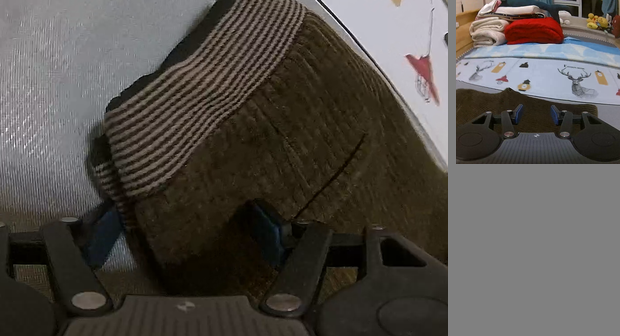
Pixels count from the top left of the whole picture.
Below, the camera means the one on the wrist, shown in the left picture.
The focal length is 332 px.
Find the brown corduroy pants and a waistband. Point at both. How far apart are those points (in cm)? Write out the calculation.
Brown corduroy pants: pixel (308, 116), depth ≈ 16.3 cm
Waistband: pixel (197, 81), depth ≈ 14.0 cm
Offset across the image ≈ 6.0 cm
Depth offset = 16.3 - 14.0 = 2.3 cm
Total distance = √(offset across the image² + depth offset²) = √(6.0² + 2.3²) = 6.4 cm
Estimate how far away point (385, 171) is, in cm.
20.2
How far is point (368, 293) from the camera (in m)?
0.057
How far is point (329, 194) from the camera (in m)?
0.171
